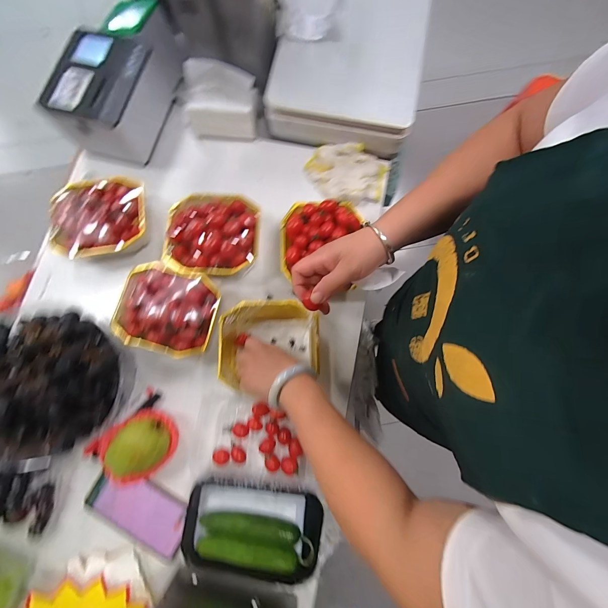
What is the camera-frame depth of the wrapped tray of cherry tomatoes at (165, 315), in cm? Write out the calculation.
Edges: (120, 295), (214, 324)
Physical size parallel to the image plane ≈ 16.2 cm
Size in the image = √((214 − 120)² + (324 − 295)²) = 98 px
Focal length ≈ 290 px
Depth = focal length × physical size / size in the image = 290 × 16.2 / 98 = 47.9 cm
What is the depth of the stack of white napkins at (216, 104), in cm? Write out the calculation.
Edges: (217, 60), (217, 139)
Physical size parallel to the image plane ≈ 14.6 cm
Size in the image = 139 − 60 = 79 px
Depth = focal length × physical size / size in the image = 290 × 14.6 / 79 = 53.6 cm
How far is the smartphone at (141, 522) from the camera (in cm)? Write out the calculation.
Edges: (94, 483), (182, 536)
Physical size parallel to the image plane ≈ 15.8 cm
Size in the image = √((182 − 94)² + (536 − 483)²) = 103 px
Depth = focal length × physical size / size in the image = 290 × 15.8 / 103 = 44.5 cm
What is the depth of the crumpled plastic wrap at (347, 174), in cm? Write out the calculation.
Edges: (304, 170), (390, 170)
Physical size parallel to the image plane ≈ 16.3 cm
Size in the image = 390 − 304 = 86 px
Depth = focal length × physical size / size in the image = 290 × 16.3 / 86 = 55.0 cm
